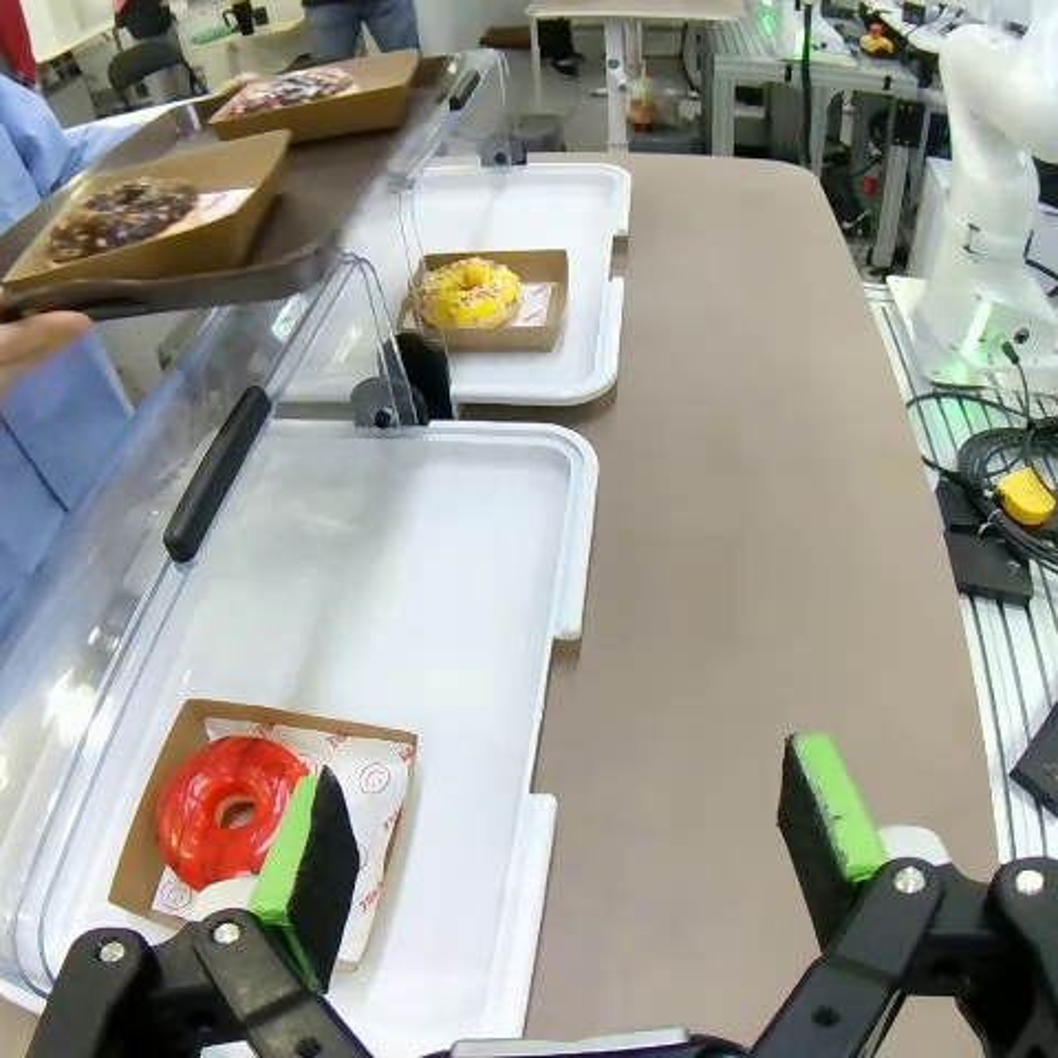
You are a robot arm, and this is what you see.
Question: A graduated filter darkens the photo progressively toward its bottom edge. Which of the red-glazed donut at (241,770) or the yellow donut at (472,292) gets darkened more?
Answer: the red-glazed donut

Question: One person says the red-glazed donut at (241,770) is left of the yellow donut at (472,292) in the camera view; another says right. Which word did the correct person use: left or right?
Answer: left

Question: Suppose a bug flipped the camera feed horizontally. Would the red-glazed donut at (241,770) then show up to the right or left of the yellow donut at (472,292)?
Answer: right

